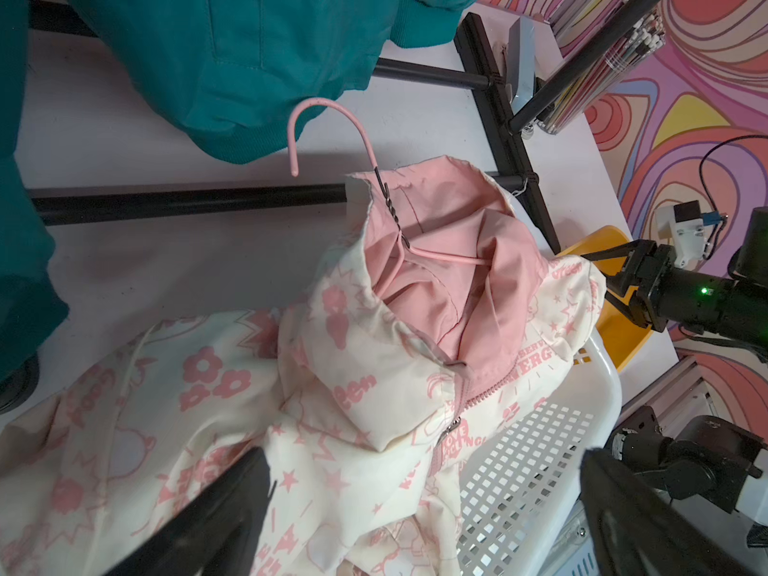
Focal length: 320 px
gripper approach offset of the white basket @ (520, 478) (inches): 5.6
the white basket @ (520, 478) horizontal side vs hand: right
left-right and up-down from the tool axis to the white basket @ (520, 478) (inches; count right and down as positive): [3.9, 8.6]
